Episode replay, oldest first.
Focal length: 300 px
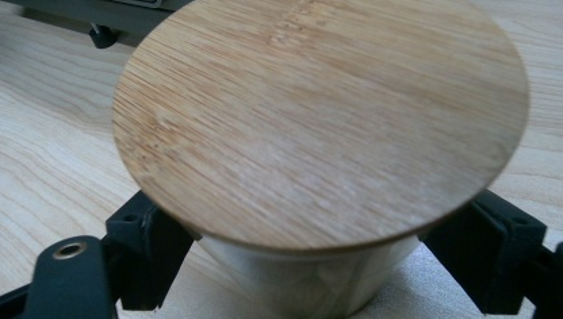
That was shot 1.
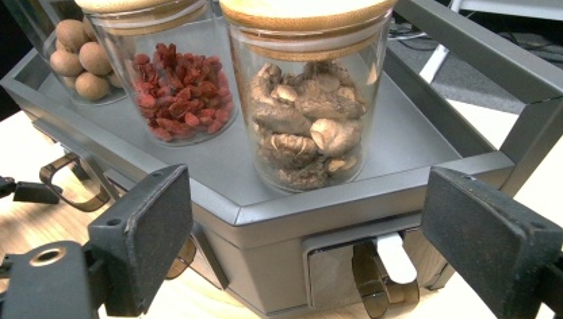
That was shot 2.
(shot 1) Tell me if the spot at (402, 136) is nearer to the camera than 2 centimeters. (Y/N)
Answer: N
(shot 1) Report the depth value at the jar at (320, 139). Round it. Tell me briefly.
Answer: From where the picture was taken, the jar at (320, 139) is about 4 centimeters away.
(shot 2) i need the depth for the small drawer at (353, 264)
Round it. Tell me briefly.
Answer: The small drawer at (353, 264) is at a depth of 15 centimeters.
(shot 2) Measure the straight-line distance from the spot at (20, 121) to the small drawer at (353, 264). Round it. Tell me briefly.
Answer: The straight-line distance between the spot at (20, 121) and the small drawer at (353, 264) is 56 centimeters.
